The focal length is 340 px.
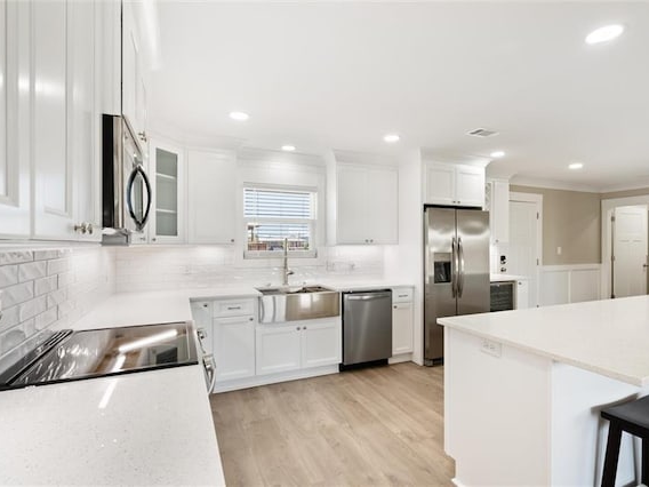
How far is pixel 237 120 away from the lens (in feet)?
9.56

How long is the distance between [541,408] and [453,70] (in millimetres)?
1861

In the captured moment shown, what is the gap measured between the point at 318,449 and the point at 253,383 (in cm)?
125

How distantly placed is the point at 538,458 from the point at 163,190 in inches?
128

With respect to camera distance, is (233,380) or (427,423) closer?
(427,423)

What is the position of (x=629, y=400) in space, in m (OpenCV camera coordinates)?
(1.52, 0.78, 1.66)

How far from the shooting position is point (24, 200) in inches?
23.6

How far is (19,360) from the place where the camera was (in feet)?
4.11

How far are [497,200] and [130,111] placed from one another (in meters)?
4.69

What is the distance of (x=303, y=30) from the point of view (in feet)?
5.55

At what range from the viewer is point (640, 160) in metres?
4.26

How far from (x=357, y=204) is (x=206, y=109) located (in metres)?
1.96

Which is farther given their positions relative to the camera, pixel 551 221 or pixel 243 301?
pixel 551 221

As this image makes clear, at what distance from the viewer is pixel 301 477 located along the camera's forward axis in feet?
6.64

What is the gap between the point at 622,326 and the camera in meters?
1.81

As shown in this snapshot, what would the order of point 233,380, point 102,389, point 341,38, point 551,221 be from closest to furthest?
point 102,389 → point 341,38 → point 233,380 → point 551,221

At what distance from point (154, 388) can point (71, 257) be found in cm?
132

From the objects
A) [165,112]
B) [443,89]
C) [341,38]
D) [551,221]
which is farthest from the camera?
[551,221]

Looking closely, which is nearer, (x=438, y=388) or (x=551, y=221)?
(x=438, y=388)

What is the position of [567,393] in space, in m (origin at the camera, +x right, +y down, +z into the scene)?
(1.06, 0.66, 1.47)

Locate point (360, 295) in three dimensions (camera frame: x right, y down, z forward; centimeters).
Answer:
(39, 56, 370)

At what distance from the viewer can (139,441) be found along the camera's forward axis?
2.56ft

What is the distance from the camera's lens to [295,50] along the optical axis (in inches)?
73.3
